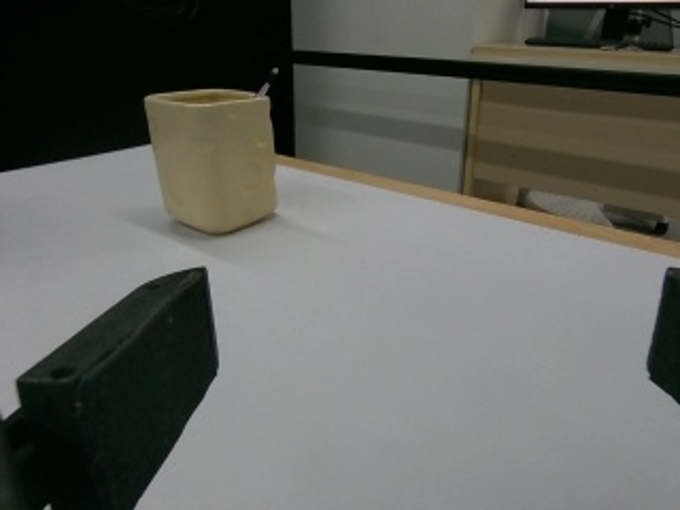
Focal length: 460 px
Edge to edge, the cup spans ten centimetres.
The photo places the cup at a depth of thirty-six centimetres.
